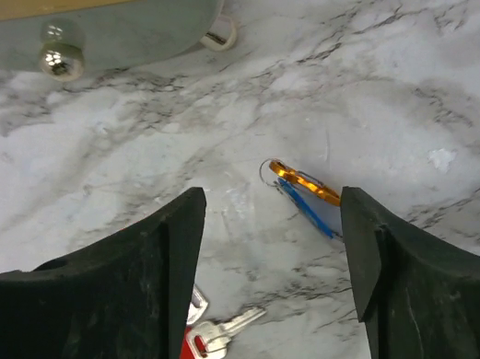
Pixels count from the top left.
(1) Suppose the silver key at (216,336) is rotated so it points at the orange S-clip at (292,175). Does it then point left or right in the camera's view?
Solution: Right.
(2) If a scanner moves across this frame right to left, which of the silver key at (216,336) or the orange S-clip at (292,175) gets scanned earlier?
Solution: The orange S-clip.
